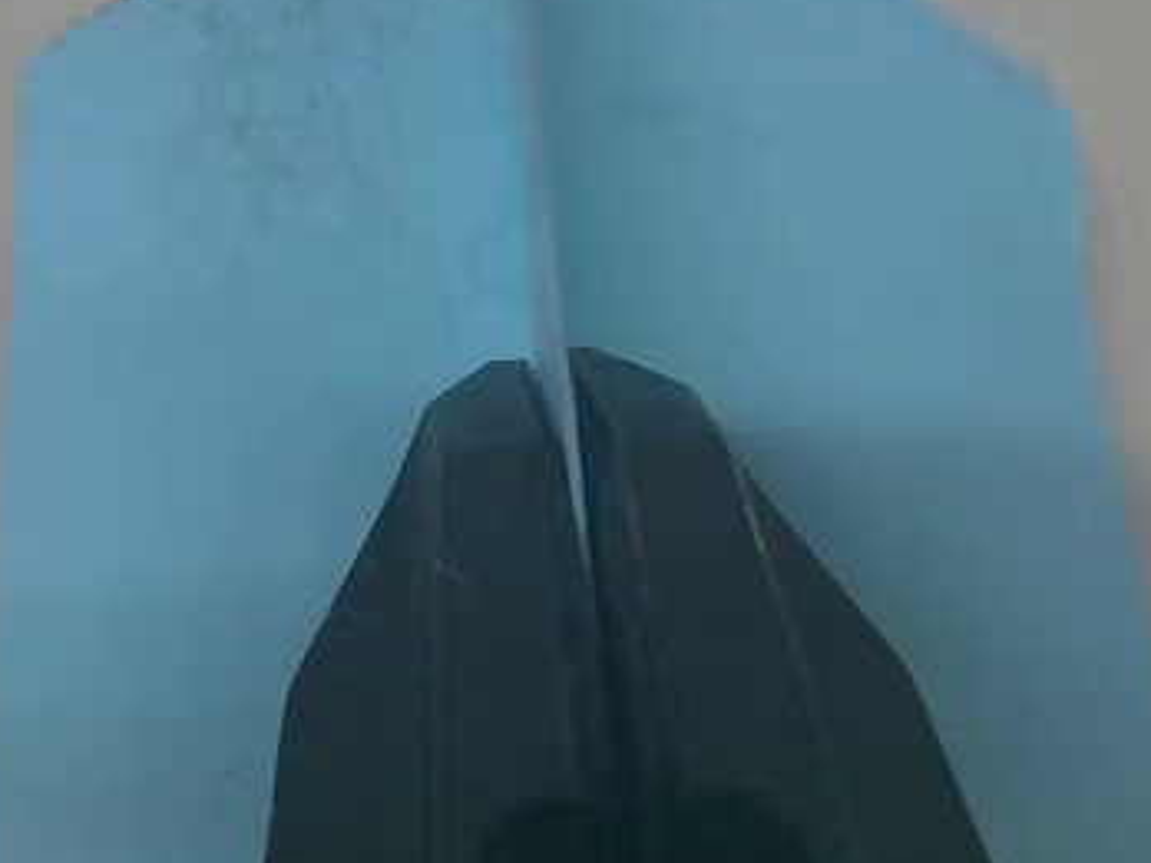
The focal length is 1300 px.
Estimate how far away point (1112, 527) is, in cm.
9.8
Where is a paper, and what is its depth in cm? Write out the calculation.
Location: (249, 266)
Endpoints: (17, 247), (1078, 263)
Size in pixels = sqrt((1078 - 17)^2 + (263 - 247)^2) = 1061 px
Actual size ≈ 8.9 cm
Distance = focal length * actual size / size in pixels = 1300 * 8.9 / 1061 = 10.9 cm
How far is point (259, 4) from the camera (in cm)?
11.6
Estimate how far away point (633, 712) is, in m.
0.064
